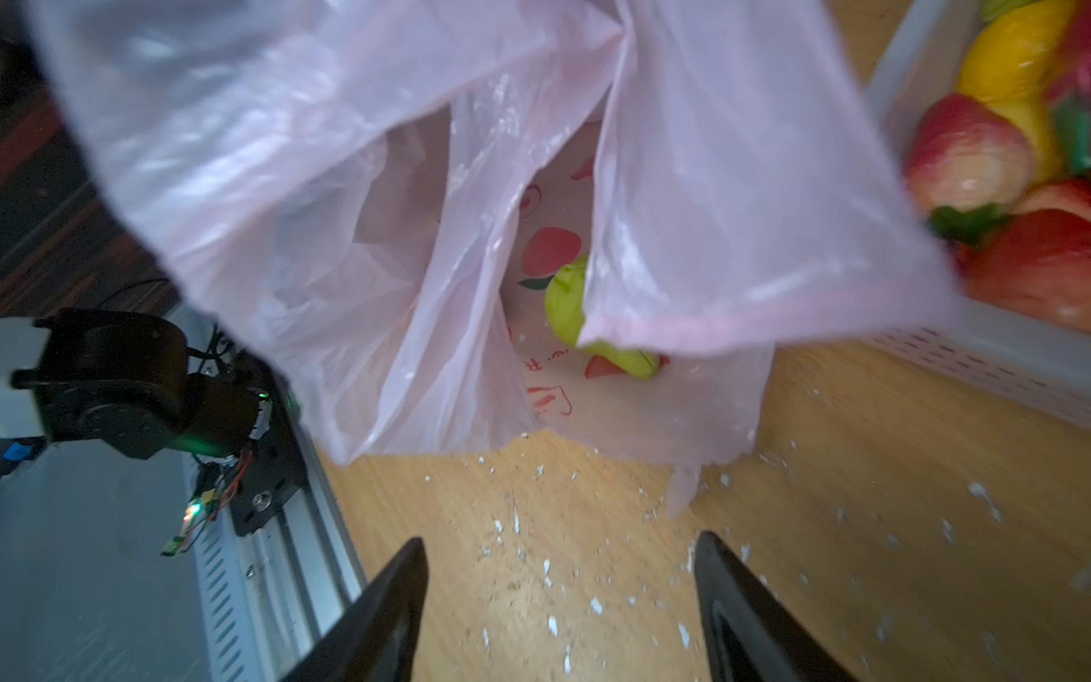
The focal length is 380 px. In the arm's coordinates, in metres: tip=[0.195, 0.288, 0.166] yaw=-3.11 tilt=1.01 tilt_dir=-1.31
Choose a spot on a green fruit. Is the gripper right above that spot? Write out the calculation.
Green fruit: pixel (558, 304)
Going straight down, the gripper lands at: (645, 558)
Offset right in the picture ≈ -0.033 m
Offset up in the picture ≈ 0.142 m
Picture right, in the arm's axes = (cos(yaw), sin(yaw)) = (cos(-3.11), sin(-3.11)) = (-1.000, -0.032)
Picture up, in the arm's axes = (-sin(yaw), cos(yaw)) = (0.032, -1.000)
Move = offset right * picture right + offset up * picture up = -0.033 * (-1.000, -0.032) + 0.142 * (0.032, -1.000) = (0.038, -0.141) m
Goal = tip + move = (0.195, 0.288) + (0.038, -0.141) = (0.233, 0.147) m
Length of the move = sqrt(0.038^2 + (-0.141)^2) = 0.146 m
Lined up (within 0.02 m)? 0.146 >= 0.02, so no
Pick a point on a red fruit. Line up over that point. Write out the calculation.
Red fruit: pixel (971, 157)
Going straight down, the gripper lands at: (645, 558)
Offset right in the picture ≈ 0.185 m
Offset up in the picture ≈ 0.154 m
Picture right, in the arm's axes = (cos(yaw), sin(yaw)) = (cos(-3.11), sin(-3.11)) = (-1.000, -0.032)
Picture up, in the arm's axes = (-sin(yaw), cos(yaw)) = (0.032, -1.000)
Move = offset right * picture right + offset up * picture up = 0.185 * (-1.000, -0.032) + 0.154 * (0.032, -1.000) = (-0.180, -0.160) m
Goal = tip + move = (0.195, 0.288) + (-0.180, -0.160) = (0.015, 0.128) m
Length of the move = sqrt((-0.180)^2 + (-0.160)^2) = 0.241 m
Lined up before the move (within 0.02 m)? 0.241 >= 0.02, so no
